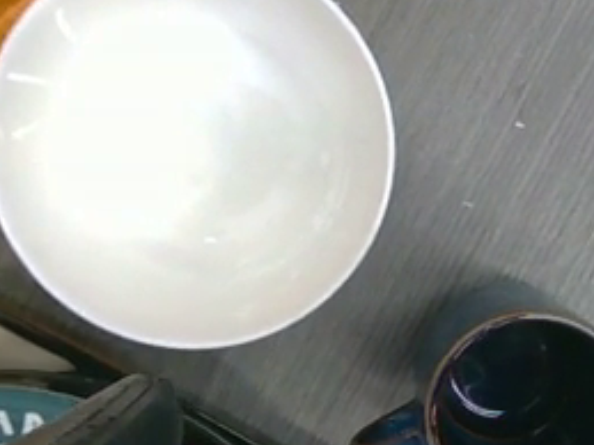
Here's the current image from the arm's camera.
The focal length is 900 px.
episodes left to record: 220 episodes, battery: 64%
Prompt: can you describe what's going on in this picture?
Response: a shiny white bowl sits on a grey, streaky surface, with a dark blue mug in the lower right corner. part of a dark gripper shows at the bottom left, next to something teal with pale lettering. there's also a bit of orange in the top left corner.

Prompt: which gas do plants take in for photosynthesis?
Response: carbon dioxide

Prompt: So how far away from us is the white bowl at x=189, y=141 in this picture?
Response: 0.320 m.

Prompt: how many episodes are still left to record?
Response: 220 episodes

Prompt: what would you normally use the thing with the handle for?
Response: drinking hot drinks

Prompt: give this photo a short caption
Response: white bowl and dark mug on a grey surface

